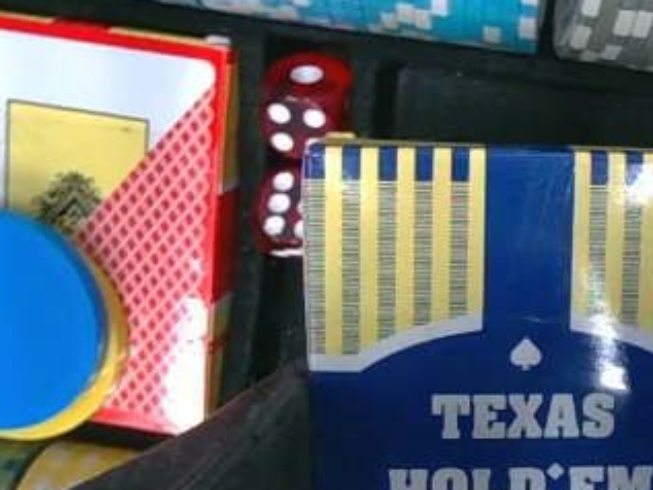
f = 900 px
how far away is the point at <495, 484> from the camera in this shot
133 millimeters
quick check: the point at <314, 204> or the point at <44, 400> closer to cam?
the point at <314, 204>
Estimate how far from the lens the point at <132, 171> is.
209 millimeters
